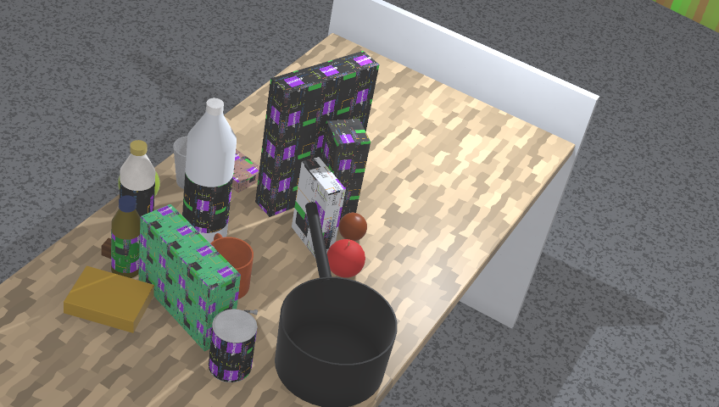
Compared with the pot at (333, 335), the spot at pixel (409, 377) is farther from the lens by 0.79 m.
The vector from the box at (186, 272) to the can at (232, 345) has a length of 0.15 m.
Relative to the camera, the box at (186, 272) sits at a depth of 1.81 m.
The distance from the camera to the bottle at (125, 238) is 1.90 m.
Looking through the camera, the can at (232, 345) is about 1.76 m away.
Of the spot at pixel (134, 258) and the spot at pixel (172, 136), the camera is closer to the spot at pixel (134, 258).
